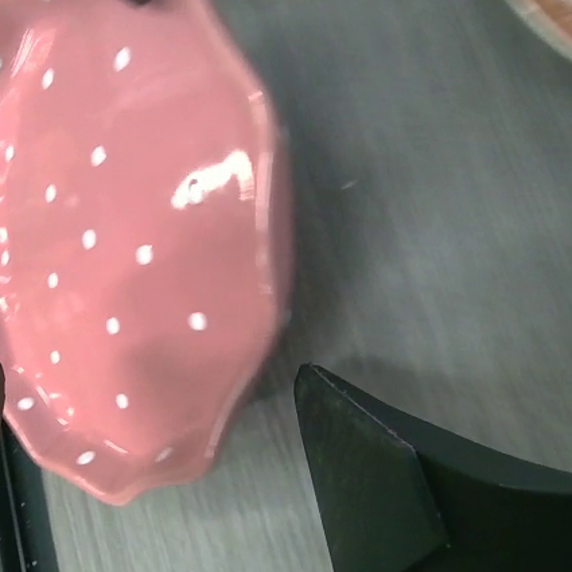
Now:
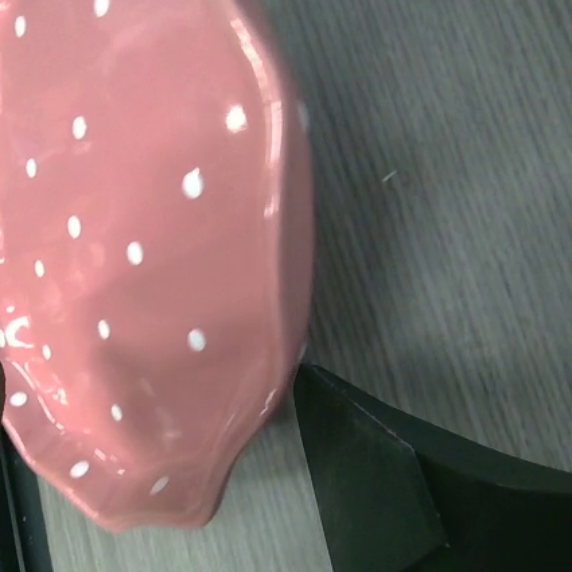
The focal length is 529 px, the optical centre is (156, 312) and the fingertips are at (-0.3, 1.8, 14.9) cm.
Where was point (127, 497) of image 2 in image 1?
[131, 474]
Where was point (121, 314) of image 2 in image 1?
[130, 309]
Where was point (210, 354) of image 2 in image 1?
[210, 337]
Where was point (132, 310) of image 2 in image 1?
[140, 304]
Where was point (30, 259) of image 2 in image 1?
[44, 272]
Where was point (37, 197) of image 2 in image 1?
[52, 220]
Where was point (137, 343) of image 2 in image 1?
[144, 334]
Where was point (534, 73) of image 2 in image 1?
[460, 105]
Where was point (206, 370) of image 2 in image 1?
[206, 351]
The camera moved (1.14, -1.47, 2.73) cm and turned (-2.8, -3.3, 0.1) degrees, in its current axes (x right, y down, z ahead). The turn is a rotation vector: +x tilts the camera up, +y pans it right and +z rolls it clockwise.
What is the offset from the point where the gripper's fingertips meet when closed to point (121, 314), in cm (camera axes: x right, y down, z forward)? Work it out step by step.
Same point in image 1: (130, 309)
Lens distortion: small
Without the rotation = (130, 309) rotated by (2.8, 3.3, -0.1) degrees = (160, 283)
Parallax in x = 160 − 121 = 39 px
Pixels from centre = 160 − 156 = 4 px
Depth = (focal length × move right − pixels from centre × move ahead) / parallax = (529 × 1.14 − 4 × 2.73) / 39 = (603.06 − 10.92) / 39 = 592.14 / 39 = 15.2 cm
Right of the camera = (x − centre x) × depth / focal length = (121 − 156) × 15.2 / 529 = -1.0 cm
Down from the camera = (y − centre y) × depth / focal length = (314 − 312) × 15.2 / 529 = 0.1 cm
From the fingertips = (right, down, depth) − fingertips = (-1.0, 0.1, 15.2) − (-0.3, 1.8, 14.9) = (-0.7, -1.7, 0.3) cm
Would the fingertips close on that exact spot? no
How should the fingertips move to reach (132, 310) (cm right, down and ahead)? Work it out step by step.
Same point in image 1: (140, 304)
Lens distortion: small
Without the rotation = (140, 304) rotated by (2.8, 3.3, -0.1) degrees = (170, 278)
Parallax in x = 170 − 132 = 38 px
Pixels from centre = 170 − 156 = 14 px
Depth = (focal length × move right − pixels from centre × move ahead) / parallax = (529 × 1.14 − 14 × 2.73) / 38 = (603.06 − 38.22) / 38 = 564.84 / 38 = 14.9 cm
Right of the camera = (x − centre x) × depth / focal length = (132 − 156) × 14.9 / 529 = -0.7 cm
Down from the camera = (y − centre y) × depth / focal length = (310 − 312) × 14.9 / 529 = -0.1 cm
From the fingertips = (right, down, depth) − fingertips = (-0.7, -0.1, 14.9) − (-0.3, 1.8, 14.9) = (-0.4, -1.9, 0.0) cm
Would the fingertips close on that exact spot? maybe
